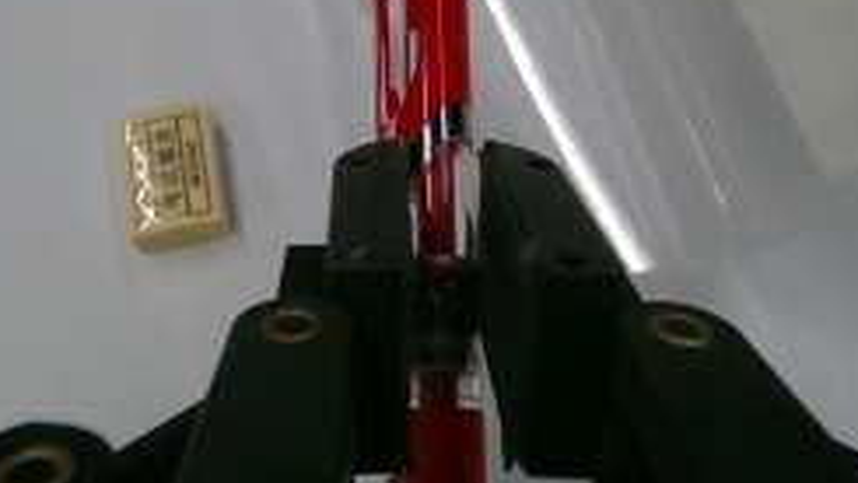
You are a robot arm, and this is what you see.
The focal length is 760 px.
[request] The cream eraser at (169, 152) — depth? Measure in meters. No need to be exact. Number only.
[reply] 0.18
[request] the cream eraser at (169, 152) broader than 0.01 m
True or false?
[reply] True
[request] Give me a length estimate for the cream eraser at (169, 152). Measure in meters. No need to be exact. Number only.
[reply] 0.03
